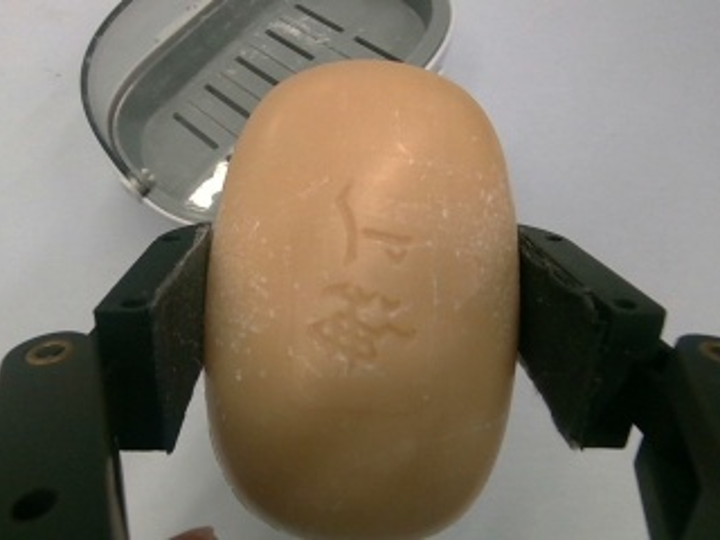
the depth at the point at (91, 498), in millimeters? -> Its depth is about 47 millimeters.
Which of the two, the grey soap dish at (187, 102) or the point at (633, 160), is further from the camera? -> The point at (633, 160), it's more distant.
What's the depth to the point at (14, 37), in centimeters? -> About 20.7 centimeters from the camera.
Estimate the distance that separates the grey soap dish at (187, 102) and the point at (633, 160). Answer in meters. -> It's about 0.189 meters.
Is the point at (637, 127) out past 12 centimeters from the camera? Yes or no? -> Yes
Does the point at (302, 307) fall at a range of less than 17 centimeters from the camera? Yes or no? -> Yes
